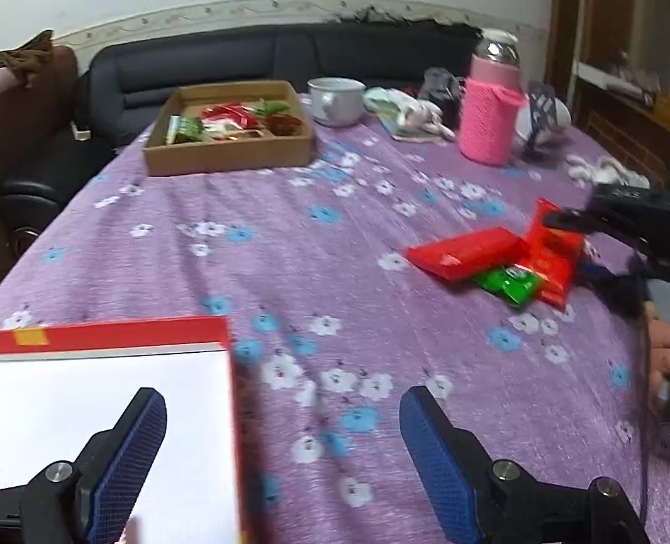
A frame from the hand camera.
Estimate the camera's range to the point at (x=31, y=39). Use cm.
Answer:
94.4 cm
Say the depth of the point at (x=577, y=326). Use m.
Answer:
0.268 m
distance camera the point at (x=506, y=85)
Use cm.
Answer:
41.7 cm
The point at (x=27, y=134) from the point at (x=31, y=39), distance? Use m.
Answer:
0.403 m
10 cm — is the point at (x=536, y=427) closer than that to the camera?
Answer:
no
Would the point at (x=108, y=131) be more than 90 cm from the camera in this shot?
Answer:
yes
